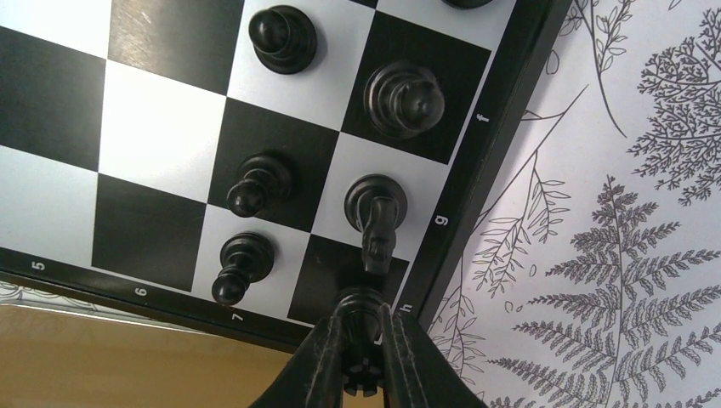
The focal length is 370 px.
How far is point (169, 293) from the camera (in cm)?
11.7
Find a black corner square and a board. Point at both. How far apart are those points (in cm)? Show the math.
Black corner square: pixel (149, 220), depth ~ 10.8 cm
Board: pixel (144, 99), depth ~ 9.7 cm
Gap across the image ~ 3.3 cm
Depth gap = 10.8 - 9.7 = 1.1 cm
Straight-line distance = sqrt(gap across the image**2 + depth gap**2) = sqrt(3.3**2 + 1.1**2) = 3.5 cm
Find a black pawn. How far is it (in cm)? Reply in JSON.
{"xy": [281, 30], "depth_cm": 7.3}
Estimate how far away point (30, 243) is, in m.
0.111
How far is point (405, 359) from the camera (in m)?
0.070
